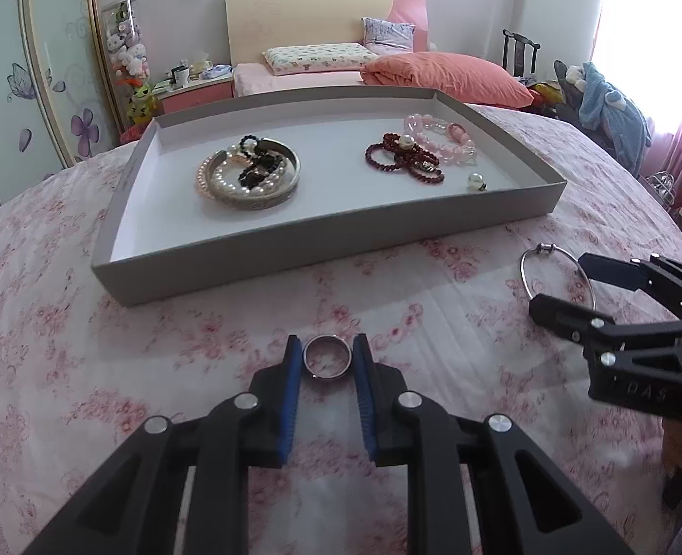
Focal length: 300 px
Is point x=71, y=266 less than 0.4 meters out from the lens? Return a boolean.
True
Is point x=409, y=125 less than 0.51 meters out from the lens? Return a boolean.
True
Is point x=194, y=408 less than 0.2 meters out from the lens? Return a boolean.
True
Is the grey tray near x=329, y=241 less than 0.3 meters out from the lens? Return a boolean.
True
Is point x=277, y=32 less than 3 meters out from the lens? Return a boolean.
True
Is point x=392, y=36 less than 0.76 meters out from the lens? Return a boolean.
False
